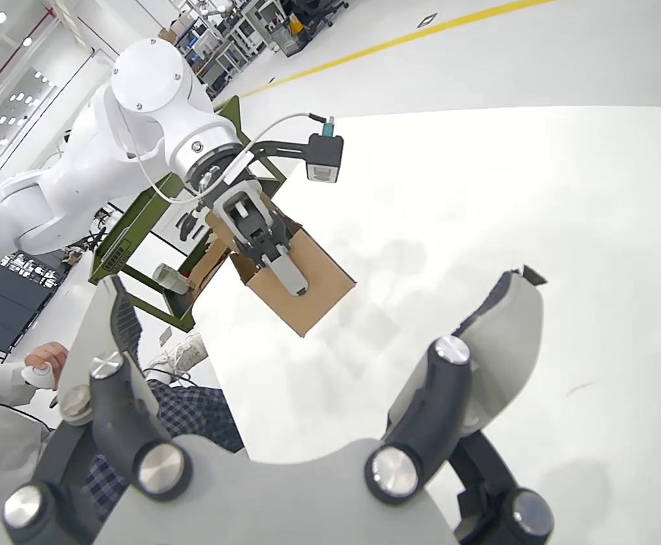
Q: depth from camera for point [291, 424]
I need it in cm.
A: Approximately 39.8 cm
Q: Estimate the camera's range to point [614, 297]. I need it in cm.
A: Approximately 26.5 cm
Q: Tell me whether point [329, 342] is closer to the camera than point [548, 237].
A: No
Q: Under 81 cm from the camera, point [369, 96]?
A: No
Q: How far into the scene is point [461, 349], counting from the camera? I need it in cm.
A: Approximately 8.3 cm
